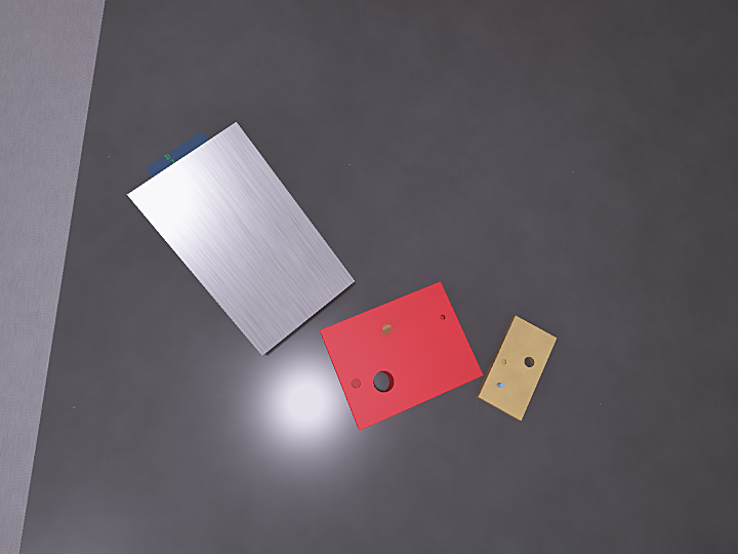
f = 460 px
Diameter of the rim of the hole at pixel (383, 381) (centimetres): 2.3
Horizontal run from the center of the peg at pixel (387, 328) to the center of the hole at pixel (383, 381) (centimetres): 5.5
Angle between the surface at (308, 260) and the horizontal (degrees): 20
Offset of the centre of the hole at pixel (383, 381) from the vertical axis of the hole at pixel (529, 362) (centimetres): 17.9
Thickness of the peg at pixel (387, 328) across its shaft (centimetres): 1.0
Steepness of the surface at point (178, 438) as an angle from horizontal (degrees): 0
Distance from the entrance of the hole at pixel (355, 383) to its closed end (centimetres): 0.8
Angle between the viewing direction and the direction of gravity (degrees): 14
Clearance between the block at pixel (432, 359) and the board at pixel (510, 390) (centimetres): 1.4
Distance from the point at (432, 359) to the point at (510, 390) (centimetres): 11.0
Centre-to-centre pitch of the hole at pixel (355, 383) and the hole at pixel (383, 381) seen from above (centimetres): 3.0
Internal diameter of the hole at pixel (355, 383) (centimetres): 1.0
